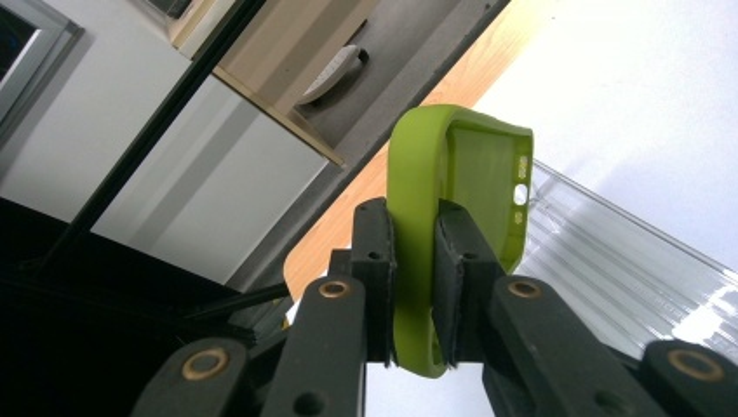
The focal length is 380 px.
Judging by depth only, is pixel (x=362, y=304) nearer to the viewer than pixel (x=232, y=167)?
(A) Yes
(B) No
A
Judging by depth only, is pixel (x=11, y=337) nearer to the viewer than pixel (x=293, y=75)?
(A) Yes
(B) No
A
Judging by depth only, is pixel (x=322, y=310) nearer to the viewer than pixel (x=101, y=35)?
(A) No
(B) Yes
B
